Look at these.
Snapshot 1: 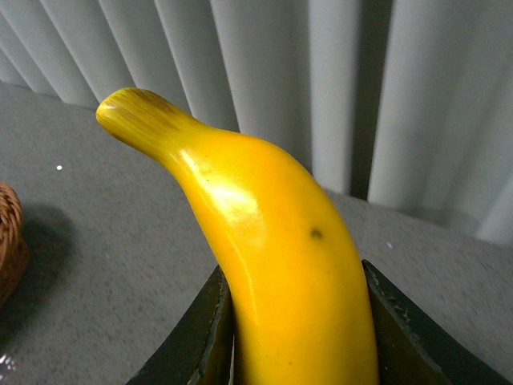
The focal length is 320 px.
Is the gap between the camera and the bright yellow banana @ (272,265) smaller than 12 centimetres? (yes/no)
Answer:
yes
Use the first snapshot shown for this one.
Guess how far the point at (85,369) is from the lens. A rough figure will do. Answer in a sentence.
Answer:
I'd say 28 centimetres.
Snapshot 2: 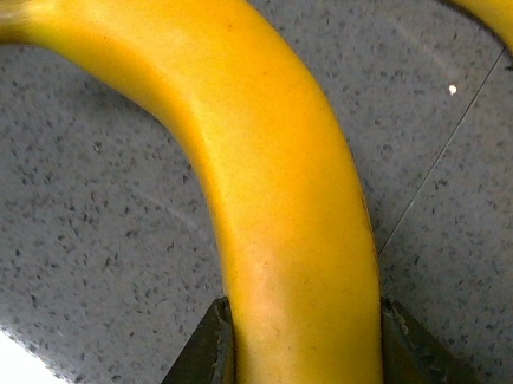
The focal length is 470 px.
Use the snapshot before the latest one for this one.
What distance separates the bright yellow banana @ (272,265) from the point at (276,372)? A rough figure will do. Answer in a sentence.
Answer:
It comes to 2 centimetres.
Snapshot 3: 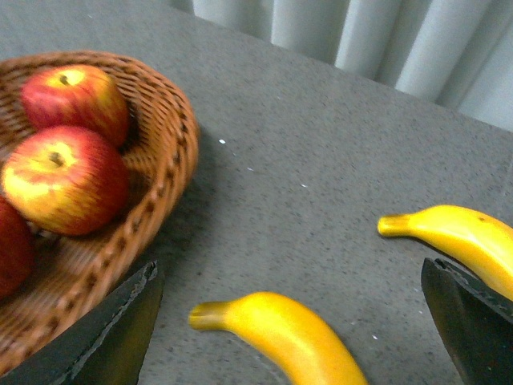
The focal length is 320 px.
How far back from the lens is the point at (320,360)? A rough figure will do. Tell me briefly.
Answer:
Roughly 17 centimetres from the viewpoint.
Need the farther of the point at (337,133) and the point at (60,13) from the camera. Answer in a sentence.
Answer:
The point at (60,13) is further.
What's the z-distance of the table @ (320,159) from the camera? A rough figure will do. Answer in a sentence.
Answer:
The camera is 31 centimetres from the table @ (320,159).
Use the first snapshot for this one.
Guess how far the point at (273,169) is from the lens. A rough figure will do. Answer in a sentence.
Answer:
The camera is 9 centimetres from the point at (273,169).
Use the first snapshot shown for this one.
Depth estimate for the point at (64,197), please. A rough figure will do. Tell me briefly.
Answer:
Around 45 centimetres.
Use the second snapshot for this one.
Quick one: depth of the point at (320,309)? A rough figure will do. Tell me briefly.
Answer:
Roughly 9 centimetres from the viewpoint.
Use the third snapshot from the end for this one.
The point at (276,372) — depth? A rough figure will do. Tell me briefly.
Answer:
About 7 centimetres.
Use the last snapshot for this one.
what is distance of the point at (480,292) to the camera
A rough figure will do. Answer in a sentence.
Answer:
That's 8 centimetres.
